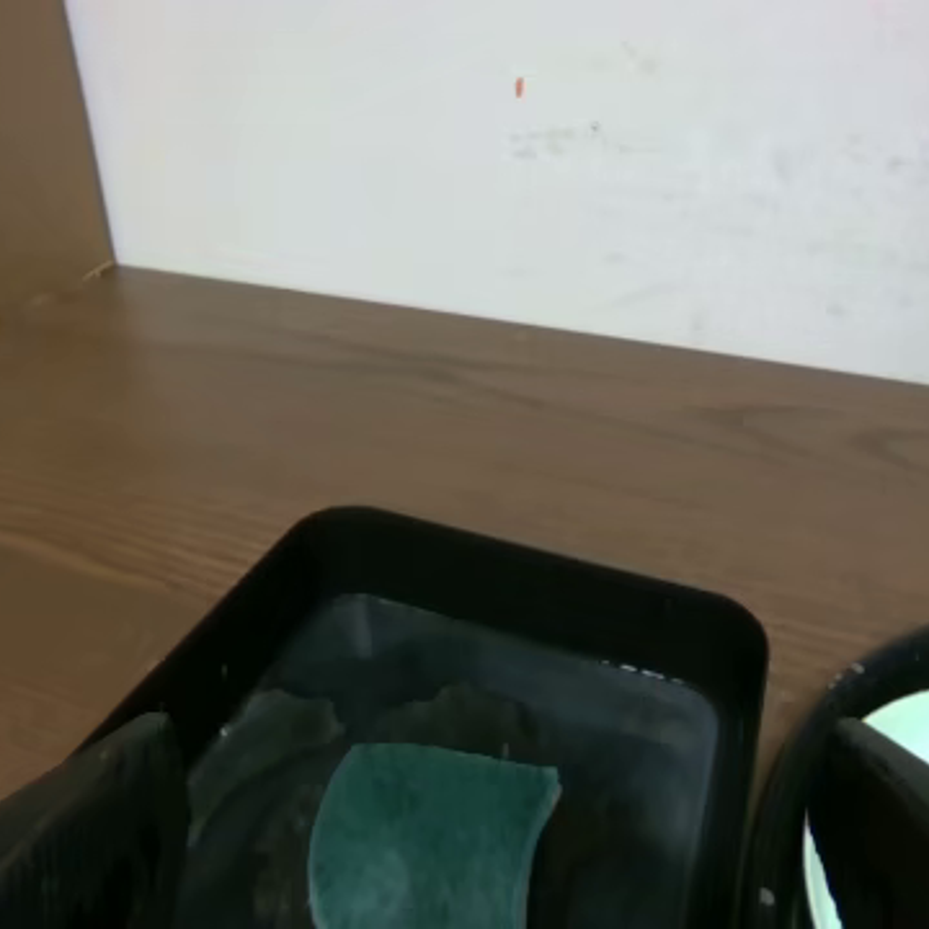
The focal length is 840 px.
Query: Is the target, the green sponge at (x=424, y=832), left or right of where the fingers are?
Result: left
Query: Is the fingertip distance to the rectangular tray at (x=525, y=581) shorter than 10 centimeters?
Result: No.
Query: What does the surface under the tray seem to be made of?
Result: Wood, or something wood-like
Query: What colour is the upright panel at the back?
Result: White, with some smudges
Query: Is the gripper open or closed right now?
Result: The gripper is open, with its two fingers wide apart.
